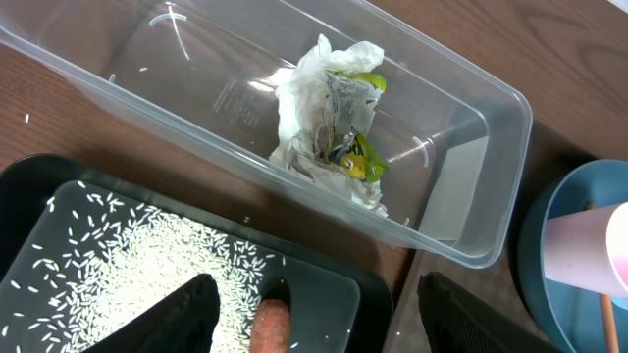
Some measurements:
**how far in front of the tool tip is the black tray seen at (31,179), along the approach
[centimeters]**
~11.7 centimeters

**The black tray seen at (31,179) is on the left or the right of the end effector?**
Left

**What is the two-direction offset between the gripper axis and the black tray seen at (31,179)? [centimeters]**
18.9 centimeters to the left, 2.2 centimeters down

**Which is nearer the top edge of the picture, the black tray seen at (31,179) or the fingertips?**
The black tray seen at (31,179)

